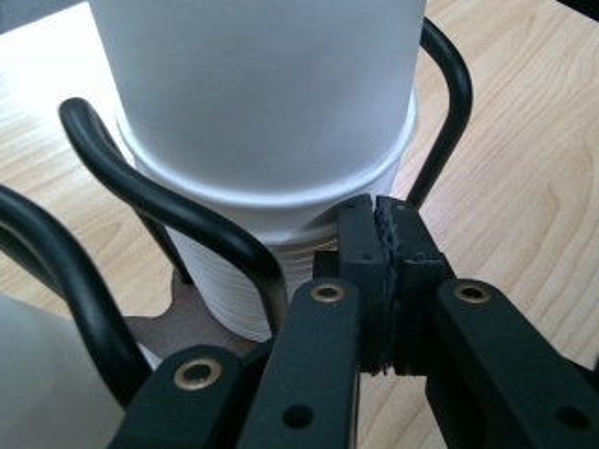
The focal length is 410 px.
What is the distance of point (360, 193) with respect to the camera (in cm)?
8.8

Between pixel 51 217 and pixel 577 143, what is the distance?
0.30 metres

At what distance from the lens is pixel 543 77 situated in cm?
29.5

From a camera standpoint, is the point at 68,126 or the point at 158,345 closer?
the point at 68,126

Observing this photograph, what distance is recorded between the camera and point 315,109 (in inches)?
2.71

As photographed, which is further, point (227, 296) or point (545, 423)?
point (227, 296)

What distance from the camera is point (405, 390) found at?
0.595 feet

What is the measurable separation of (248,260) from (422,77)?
264mm

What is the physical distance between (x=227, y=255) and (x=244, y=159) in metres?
0.02

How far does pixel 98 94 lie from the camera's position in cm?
27.2

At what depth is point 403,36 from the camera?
78 mm

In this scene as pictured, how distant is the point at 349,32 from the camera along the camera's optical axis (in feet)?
0.20

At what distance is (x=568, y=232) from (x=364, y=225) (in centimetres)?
20.3

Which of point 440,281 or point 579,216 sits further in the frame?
point 579,216

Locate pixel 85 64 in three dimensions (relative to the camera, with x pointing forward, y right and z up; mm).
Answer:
(286, -145, 109)

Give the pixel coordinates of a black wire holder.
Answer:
[169, 204]

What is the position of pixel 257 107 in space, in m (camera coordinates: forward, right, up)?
(0.066, -0.007, 0.019)

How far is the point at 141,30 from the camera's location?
0.07m
